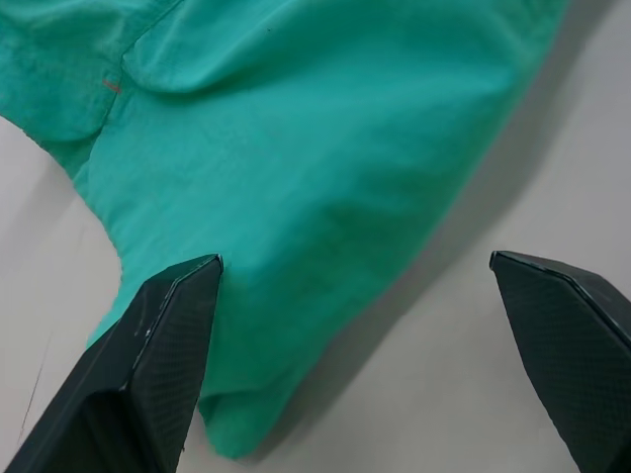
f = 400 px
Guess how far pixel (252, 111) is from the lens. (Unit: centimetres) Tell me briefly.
In camera coordinates, pixel (252, 111) has a depth of 12.5 centimetres.
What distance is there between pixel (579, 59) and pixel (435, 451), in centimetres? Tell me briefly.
Measured point to point, pixel (579, 59) and pixel (435, 451) are 11.2 centimetres apart.
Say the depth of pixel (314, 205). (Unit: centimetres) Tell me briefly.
Looking through the camera, pixel (314, 205) is about 9.1 centimetres away.
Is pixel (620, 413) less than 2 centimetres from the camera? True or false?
false
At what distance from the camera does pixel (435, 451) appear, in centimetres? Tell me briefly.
The z-distance from the camera to pixel (435, 451) is 10.0 centimetres.
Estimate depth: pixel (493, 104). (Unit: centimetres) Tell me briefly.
In camera coordinates, pixel (493, 104) has a depth of 9.0 centimetres.
